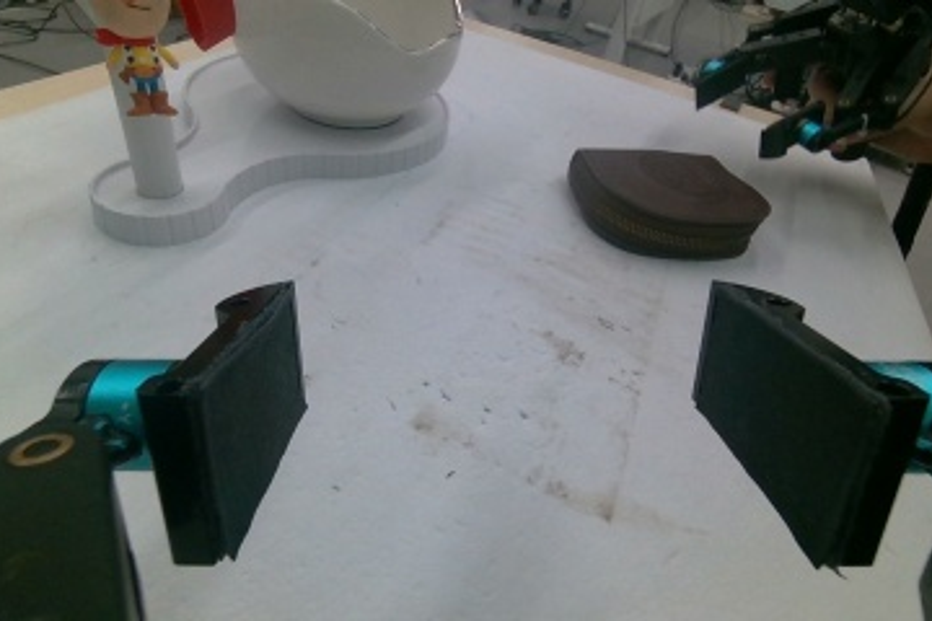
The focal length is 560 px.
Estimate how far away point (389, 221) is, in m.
0.297
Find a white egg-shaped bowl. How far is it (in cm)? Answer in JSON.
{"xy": [348, 50], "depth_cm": 28.4}
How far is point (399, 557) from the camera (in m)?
0.165
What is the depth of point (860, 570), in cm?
18.8
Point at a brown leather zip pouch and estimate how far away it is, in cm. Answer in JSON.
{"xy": [669, 197], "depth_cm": 31.1}
